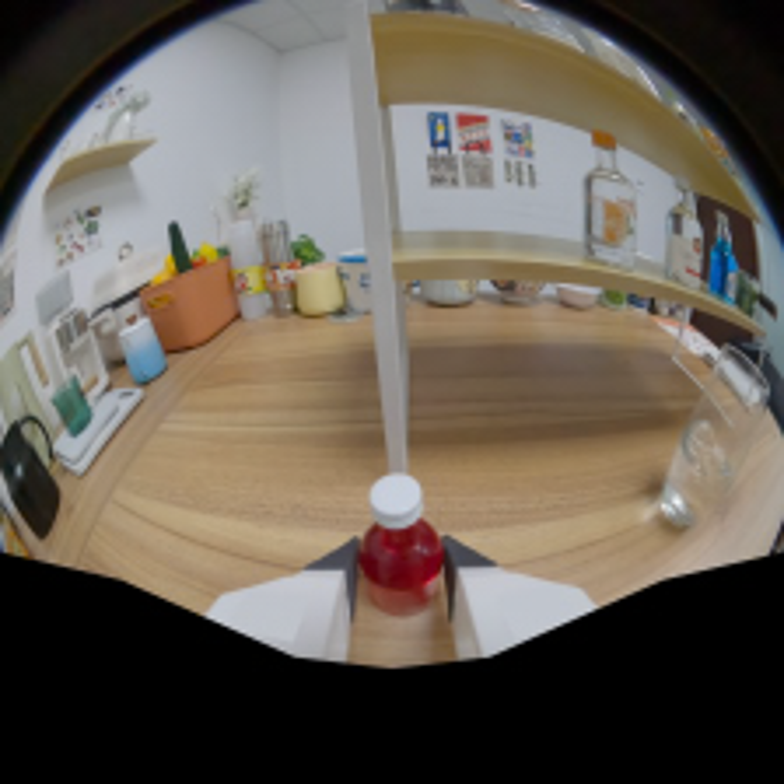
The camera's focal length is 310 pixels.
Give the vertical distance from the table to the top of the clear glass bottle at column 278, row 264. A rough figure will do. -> 19 cm
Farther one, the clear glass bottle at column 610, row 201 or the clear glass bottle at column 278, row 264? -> The clear glass bottle at column 278, row 264
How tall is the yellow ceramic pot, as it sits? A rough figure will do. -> 9 cm
